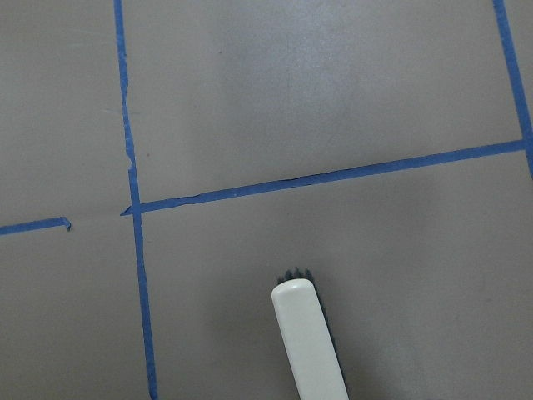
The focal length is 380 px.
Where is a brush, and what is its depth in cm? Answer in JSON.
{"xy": [301, 312], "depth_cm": 32.8}
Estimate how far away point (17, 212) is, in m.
0.45
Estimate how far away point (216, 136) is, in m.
0.41
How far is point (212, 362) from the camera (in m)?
0.39
